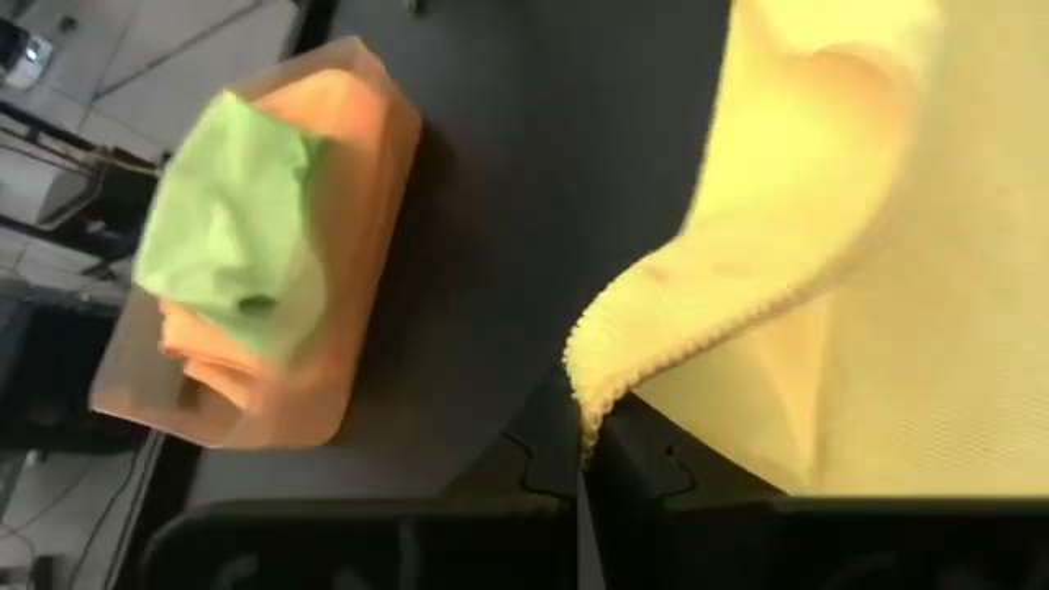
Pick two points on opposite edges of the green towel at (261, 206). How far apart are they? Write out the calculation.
Real size ≈ 12.5 cm
Opposite edges: (208, 317), (299, 128)
Size in the image = √((299 - 208)² + (317 - 128)²) = 210 px
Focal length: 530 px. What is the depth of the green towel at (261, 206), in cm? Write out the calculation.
Distance from the camera = focal length · real size / size in the image = 530 · 12.5 / 210 = 31.5 cm
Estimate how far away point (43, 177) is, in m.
2.562
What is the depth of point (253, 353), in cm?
28.3
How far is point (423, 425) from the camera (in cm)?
28.5
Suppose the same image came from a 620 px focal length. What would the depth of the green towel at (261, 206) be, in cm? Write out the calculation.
Distance from the camera = focal length · real size / size in the image = 620 · 12.5 / 210 = 36.9 cm
